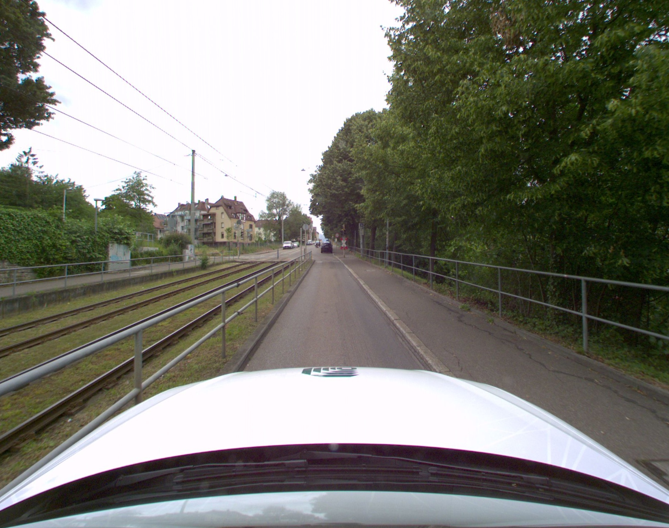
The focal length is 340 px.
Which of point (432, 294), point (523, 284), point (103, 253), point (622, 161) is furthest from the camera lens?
point (103, 253)

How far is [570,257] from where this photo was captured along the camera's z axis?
619cm

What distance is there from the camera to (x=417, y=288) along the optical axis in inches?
439

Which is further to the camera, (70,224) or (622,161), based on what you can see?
(70,224)

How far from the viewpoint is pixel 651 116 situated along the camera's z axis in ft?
9.70

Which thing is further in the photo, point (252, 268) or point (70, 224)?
point (252, 268)

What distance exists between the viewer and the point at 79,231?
644 inches

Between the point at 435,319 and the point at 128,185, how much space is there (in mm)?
75154

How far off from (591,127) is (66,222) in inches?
799

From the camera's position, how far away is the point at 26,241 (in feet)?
44.4

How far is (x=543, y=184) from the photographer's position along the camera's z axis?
4.23 m

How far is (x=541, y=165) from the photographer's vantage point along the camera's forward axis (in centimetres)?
489

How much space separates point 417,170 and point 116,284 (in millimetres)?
13880

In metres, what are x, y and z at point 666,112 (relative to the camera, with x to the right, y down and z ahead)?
(3.23, -1.46, 3.26)

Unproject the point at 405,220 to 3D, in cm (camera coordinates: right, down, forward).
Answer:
(273, -166, 1297)

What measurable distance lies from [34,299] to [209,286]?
6.68 meters

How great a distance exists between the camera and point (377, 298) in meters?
9.18

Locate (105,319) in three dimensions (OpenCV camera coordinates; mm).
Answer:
(-6789, 1622, 9879)

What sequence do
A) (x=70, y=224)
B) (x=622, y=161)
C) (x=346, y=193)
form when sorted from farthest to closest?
(x=346, y=193)
(x=70, y=224)
(x=622, y=161)

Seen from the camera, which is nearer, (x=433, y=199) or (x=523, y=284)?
(x=433, y=199)

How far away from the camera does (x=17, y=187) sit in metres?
50.3

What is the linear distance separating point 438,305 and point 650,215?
411 centimetres

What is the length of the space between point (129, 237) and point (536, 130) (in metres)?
22.1
